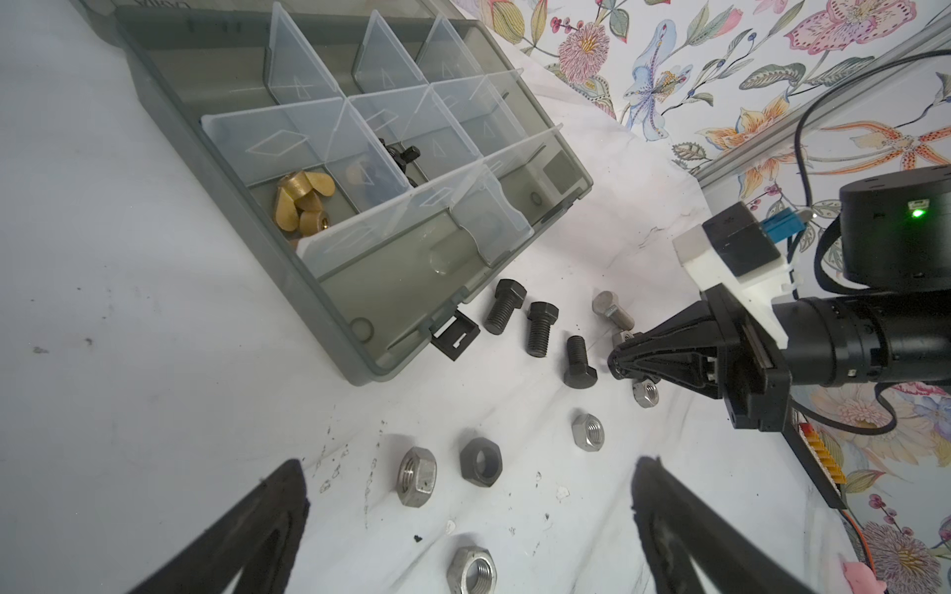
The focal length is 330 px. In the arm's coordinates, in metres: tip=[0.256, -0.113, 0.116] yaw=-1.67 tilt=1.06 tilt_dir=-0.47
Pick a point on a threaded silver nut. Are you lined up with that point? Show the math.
Threaded silver nut: at (586, 427)
Spot straight below the gripper: (355, 481)
Offset right in the picture ≈ 0.175 m
Offset up in the picture ≈ 0.032 m
Picture right, in the arm's axes = (cos(yaw), sin(yaw)) = (cos(-1.67), sin(-1.67)) = (-0.099, -0.995)
Picture up, in the arm's axes = (-sin(yaw), cos(yaw)) = (0.995, -0.099)
Move = offset right × picture right + offset up × picture up = 0.175 × (-0.099, -0.995) + 0.032 × (0.995, -0.099) = (0.015, -0.177) m
New position = tip + move = (0.256, -0.113) + (0.015, -0.177) = (0.271, -0.290) m
Length of the move = √(0.015² + (-0.177)²) = 0.178 m
Lined up (within 0.02 m)? 0.178 ≥ 0.02, so no
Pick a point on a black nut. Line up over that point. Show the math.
Black nut: at (480, 467)
Spot straight below the gripper: (355, 481)
Offset right in the picture ≈ 0.073 m
Offset up in the picture ≈ 0.006 m
Picture right, in the arm's axes = (cos(yaw), sin(yaw)) = (cos(-1.67), sin(-1.67)) = (-0.099, -0.995)
Picture up, in the arm's axes = (-sin(yaw), cos(yaw)) = (0.995, -0.099)
Move = offset right × picture right + offset up × picture up = 0.073 × (-0.099, -0.995) + 0.006 × (0.995, -0.099) = (-0.001, -0.073) m
New position = tip + move = (0.256, -0.113) + (-0.001, -0.073) = (0.255, -0.186) m
Length of the move = √((-0.001)² + (-0.073)²) = 0.073 m
Lined up to begin with (within 0.02 m)? 0.073 ≥ 0.02, so no
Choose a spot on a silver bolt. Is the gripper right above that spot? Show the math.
Silver bolt: at (606, 306)
Spot straight below the gripper: (355, 481)
Offset right in the picture ≈ 0.228 m
Offset up in the picture ≈ 0.144 m
Picture right, in the arm's axes = (cos(yaw), sin(yaw)) = (cos(-1.67), sin(-1.67)) = (-0.099, -0.995)
Picture up, in the arm's axes = (-sin(yaw), cos(yaw)) = (0.995, -0.099)
Move = offset right × picture right + offset up × picture up = 0.228 × (-0.099, -0.995) + 0.144 × (0.995, -0.099) = (0.121, -0.241) m
New position = tip + move = (0.256, -0.113) + (0.121, -0.241) = (0.377, -0.354) m
Length of the move = √(0.121² + (-0.241)²) = 0.270 m
Lined up (within 0.02 m)? 0.270 ≥ 0.02, so no
